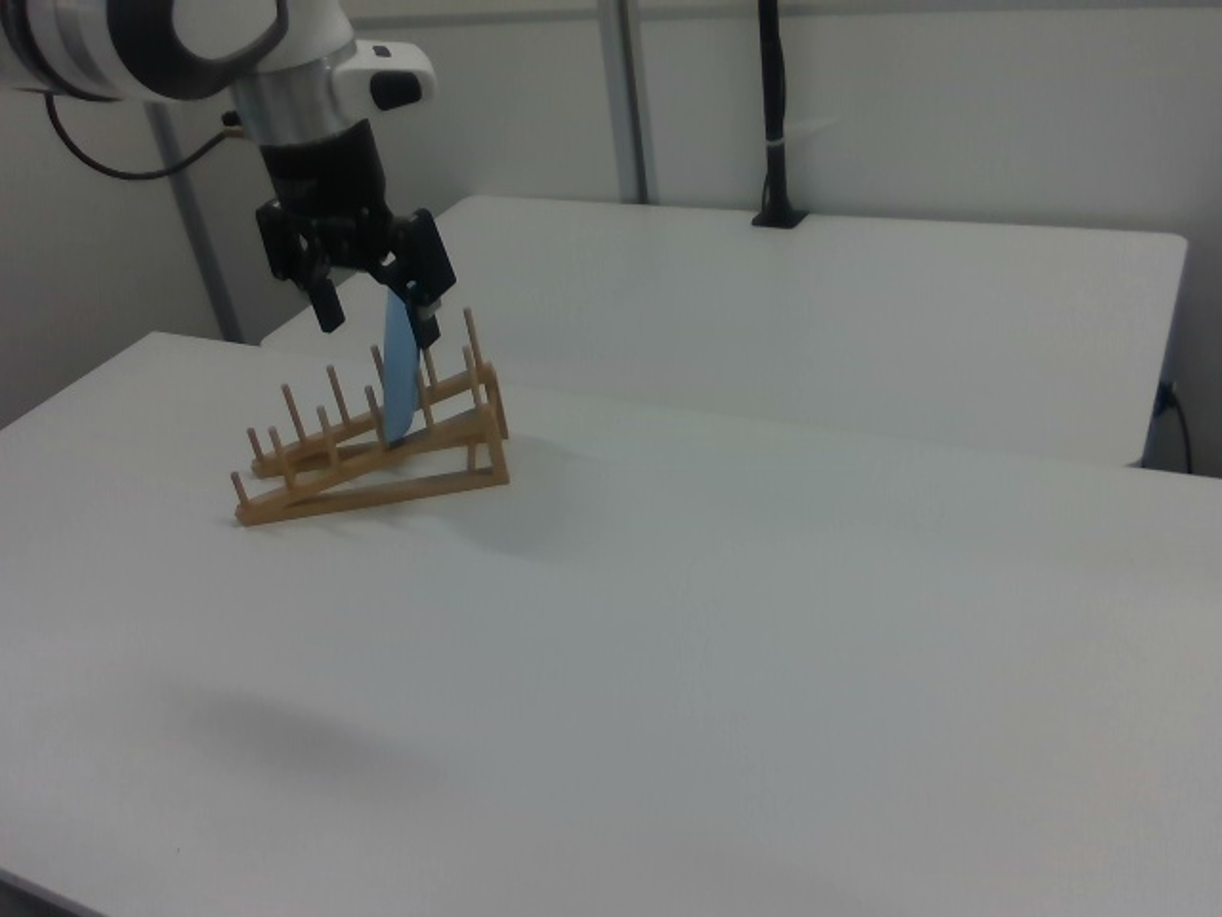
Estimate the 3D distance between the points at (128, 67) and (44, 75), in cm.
8.6
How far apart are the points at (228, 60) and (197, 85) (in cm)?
2.2
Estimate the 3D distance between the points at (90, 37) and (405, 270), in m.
0.264
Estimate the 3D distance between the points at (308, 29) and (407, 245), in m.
0.150
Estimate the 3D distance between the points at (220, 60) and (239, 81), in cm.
8.1
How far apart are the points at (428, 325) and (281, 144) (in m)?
0.160
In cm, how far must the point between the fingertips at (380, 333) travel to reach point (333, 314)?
4.4
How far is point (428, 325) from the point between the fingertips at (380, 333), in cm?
6.0
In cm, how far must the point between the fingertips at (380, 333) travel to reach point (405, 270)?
6.8
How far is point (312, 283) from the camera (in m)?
0.864
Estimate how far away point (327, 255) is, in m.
0.837
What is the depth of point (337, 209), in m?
0.780
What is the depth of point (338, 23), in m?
0.733
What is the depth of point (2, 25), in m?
0.662
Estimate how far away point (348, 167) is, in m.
0.770
